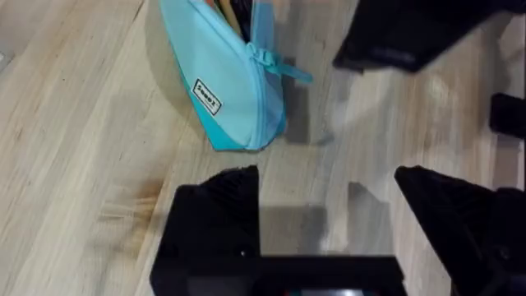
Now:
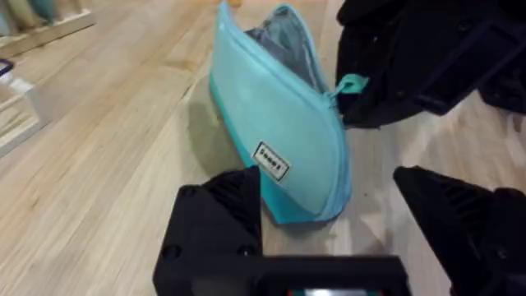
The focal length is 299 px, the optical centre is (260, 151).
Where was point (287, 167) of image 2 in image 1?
[220, 104]
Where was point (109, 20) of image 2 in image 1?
out of view
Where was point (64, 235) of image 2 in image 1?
[48, 160]
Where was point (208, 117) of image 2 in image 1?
[161, 41]
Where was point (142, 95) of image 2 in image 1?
[95, 19]
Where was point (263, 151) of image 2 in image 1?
[200, 87]
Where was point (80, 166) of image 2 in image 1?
[50, 99]
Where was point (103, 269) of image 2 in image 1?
[81, 185]
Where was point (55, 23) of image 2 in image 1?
out of view
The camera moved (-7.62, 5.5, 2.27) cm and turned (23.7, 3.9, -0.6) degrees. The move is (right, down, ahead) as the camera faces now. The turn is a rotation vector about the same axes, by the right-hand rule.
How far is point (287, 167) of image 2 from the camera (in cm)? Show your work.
Match in image 1: (220, 104)
Lens distortion: small
With the camera's turn undone = (220, 104) rotated by (-23.7, -3.9, 0.6) degrees = (198, 229)
Parallax in x = 198 - 287 = -89 px
Pixels from centre = 198 - 260 = -62 px
Depth = (focal length · move right - pixels from centre · move ahead) / parallax = (299 · (-7.62) - (-62) · 2.27) / (-89) = (-2278.38 - (-140.74)) / (-89) = -2137.64 / (-89) = 24.0 cm
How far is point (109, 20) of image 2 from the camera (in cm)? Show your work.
Match in image 1: out of view, so can't triangulate
Depth by eye ≈ 40.4 cm
